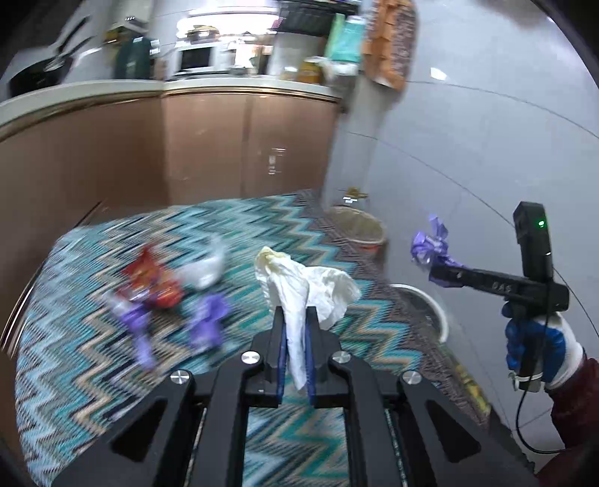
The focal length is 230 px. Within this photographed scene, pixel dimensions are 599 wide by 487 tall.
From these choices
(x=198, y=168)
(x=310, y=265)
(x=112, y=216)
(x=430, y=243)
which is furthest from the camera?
(x=198, y=168)

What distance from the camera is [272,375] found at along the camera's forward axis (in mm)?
70

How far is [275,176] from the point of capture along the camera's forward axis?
121.7 centimetres

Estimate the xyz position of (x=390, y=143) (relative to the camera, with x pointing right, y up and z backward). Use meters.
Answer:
(0.398, 0.460, -0.841)

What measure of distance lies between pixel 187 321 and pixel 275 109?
1.085 meters

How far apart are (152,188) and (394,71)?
1.199 meters

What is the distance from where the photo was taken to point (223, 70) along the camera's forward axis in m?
1.145

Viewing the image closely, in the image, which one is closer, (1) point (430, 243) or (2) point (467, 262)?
(1) point (430, 243)

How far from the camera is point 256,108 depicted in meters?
0.966

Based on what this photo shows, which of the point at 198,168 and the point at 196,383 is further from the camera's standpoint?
the point at 198,168

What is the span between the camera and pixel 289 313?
0.115 metres

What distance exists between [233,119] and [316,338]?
1.180 metres

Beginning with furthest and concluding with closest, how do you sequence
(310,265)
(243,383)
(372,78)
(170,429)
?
(372,78)
(310,265)
(243,383)
(170,429)

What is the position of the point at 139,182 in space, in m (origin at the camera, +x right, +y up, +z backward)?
(-0.671, 0.294, -0.780)

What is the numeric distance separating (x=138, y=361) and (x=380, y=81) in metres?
1.120

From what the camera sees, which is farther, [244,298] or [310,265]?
[310,265]

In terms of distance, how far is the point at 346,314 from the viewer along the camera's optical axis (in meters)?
0.285

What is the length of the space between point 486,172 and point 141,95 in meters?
1.203

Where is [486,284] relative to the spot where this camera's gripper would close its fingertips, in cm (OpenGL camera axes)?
(17.7, 0.4, -2.8)

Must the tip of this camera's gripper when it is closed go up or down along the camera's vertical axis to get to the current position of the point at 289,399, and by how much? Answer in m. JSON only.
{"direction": "down", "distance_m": 0.107}

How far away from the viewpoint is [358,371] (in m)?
0.068

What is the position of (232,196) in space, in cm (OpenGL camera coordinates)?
(-36.5, 32.0, -125.3)

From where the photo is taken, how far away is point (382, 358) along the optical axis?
236 millimetres

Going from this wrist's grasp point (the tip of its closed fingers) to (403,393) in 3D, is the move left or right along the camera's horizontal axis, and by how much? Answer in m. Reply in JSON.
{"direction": "right", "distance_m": 0.033}

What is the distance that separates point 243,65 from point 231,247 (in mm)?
1531

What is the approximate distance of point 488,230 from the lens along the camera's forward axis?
420 millimetres

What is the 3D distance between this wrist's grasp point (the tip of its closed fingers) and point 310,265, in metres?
0.225
